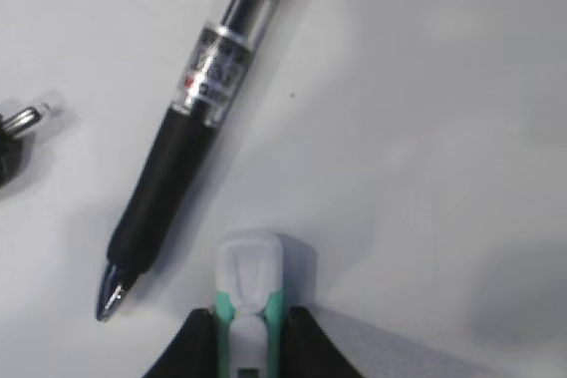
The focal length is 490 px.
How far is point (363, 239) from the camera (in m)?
0.116
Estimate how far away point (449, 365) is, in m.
0.119
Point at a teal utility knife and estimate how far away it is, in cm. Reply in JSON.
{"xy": [249, 273], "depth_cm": 10.8}
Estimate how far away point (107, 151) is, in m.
0.117
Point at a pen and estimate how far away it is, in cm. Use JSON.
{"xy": [215, 70], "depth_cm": 10.2}
